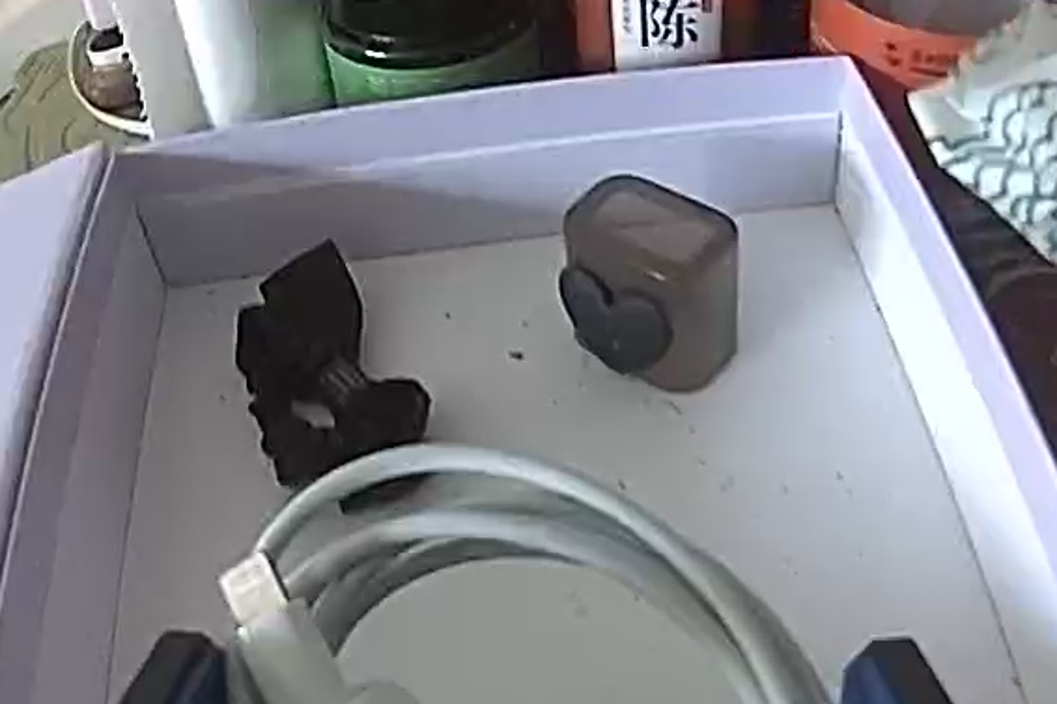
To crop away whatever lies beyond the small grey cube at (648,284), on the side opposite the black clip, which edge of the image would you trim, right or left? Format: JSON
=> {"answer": "right"}
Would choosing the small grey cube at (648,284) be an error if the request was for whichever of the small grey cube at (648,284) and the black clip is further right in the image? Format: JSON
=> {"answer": "no"}
